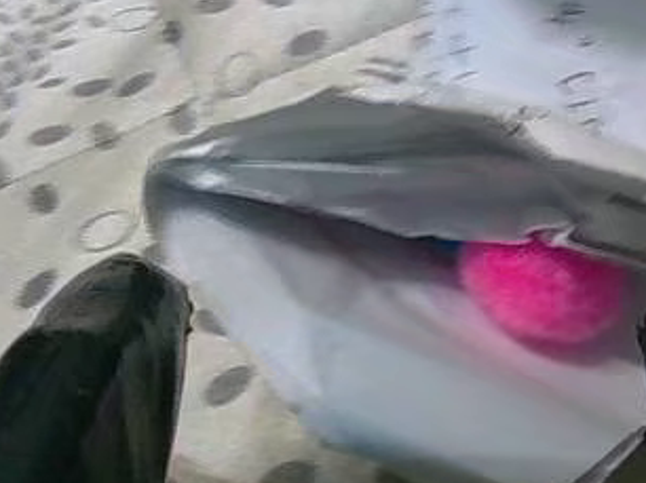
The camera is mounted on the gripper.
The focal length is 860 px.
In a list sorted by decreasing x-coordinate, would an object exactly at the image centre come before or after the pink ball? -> after
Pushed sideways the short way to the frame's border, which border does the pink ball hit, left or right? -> right
